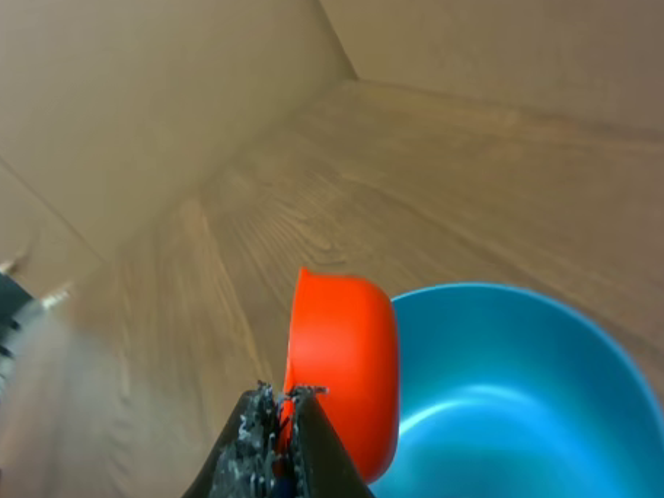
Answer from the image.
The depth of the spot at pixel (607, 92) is 412 mm.
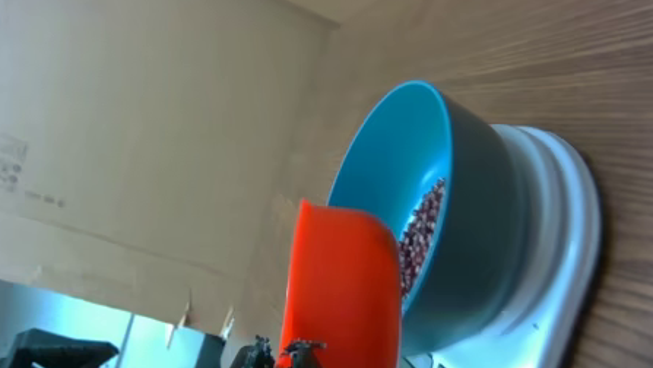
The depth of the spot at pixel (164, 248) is 1078 mm.
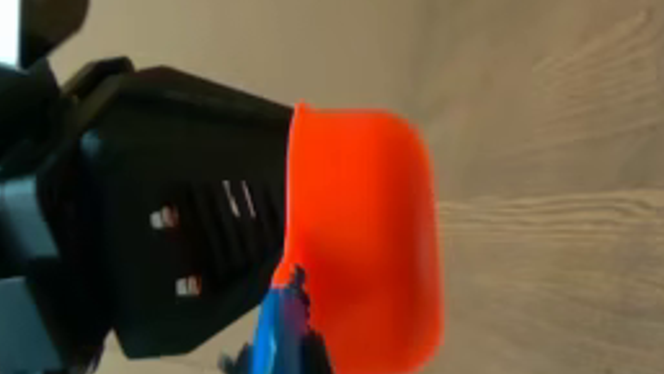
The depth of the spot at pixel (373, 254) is 166 mm.
